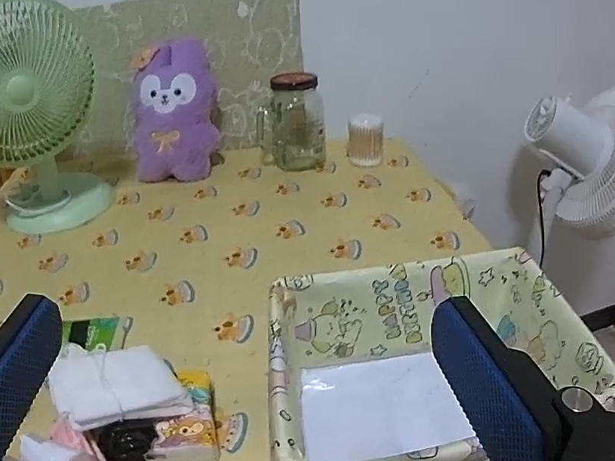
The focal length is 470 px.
**Claim one: the white cloth at x=96, y=390 is bigger than the purple plush rabbit at x=175, y=138. Claim two: the purple plush rabbit at x=175, y=138 is bigger than the white cloth at x=96, y=390. Which claim is false, claim one or claim two?**
claim one

**Suppose someone pokes the white cloth at x=96, y=390 so it slides right in the picture; does it go away from the centre or toward the centre of the frame?**
toward the centre

**If each were laid down on its own shelf, which would need the shorter shelf, the white cloth at x=96, y=390 or the purple plush rabbit at x=175, y=138?**
the white cloth

**Suppose someone exchanges the positions of the green desk fan at x=12, y=77 and the purple plush rabbit at x=175, y=138; where would the purple plush rabbit at x=175, y=138 sit relative to the green desk fan at x=12, y=77 in the photo, left or right?**
left

**A cursor meant for the green desk fan at x=12, y=77 was placed on the purple plush rabbit at x=175, y=138 by mistake. Which direction, as seen in this photo, corrects it: right or left?**
left

